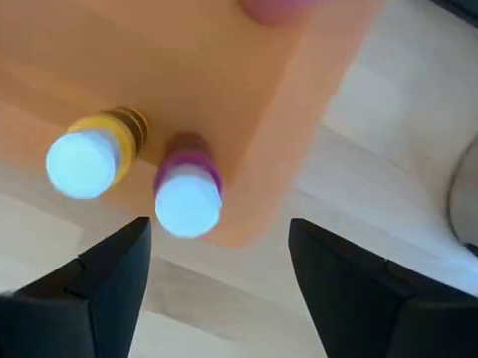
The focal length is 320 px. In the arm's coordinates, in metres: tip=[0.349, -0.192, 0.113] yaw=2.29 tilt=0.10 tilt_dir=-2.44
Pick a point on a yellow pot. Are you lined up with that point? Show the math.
Yellow pot: at (91, 159)
Spot straight below the gripper: (219, 207)
Offset right in the image ≈ -0.050 m
Offset up in the image ≈ 0.020 m
Image right, in the arm's axes = (cos(yaw), sin(yaw)) = (cos(2.29), sin(2.29)) = (-0.659, 0.752)
Image up, in the arm's axes = (-sin(yaw), cos(yaw)) = (-0.752, -0.659)
Move = offset right * image right + offset up * image up = -0.050 * (-0.659, 0.752) + 0.020 * (-0.752, -0.659) = (0.018, -0.051) m
Target = tip + move = (0.349, -0.192) + (0.018, -0.051) = (0.367, -0.243) m
Length of the move = sqrt(0.018^2 + (-0.051)^2) = 0.054 m
Lined up (within 0.02 m)? 0.054 >= 0.02, so no
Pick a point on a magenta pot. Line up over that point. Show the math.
Magenta pot: at (188, 194)
Spot straight below the gripper: (219, 207)
Offset right in the image ≈ -0.012 m
Offset up in the image ≈ 0.006 m
Image right, in the arm's axes = (cos(yaw), sin(yaw)) = (cos(2.29), sin(2.29)) = (-0.659, 0.752)
Image up, in the arm's axes = (-sin(yaw), cos(yaw)) = (-0.752, -0.659)
Move = offset right * image right + offset up * image up = -0.012 * (-0.659, 0.752) + 0.006 * (-0.752, -0.659) = (0.003, -0.013) m
Target = tip + move = (0.349, -0.192) + (0.003, -0.013) = (0.352, -0.205) m
Length of the move = sqrt(0.003^2 + (-0.013)^2) = 0.013 m
Lined up before moving (within 0.02 m)? 0.013 < 0.02, so yes
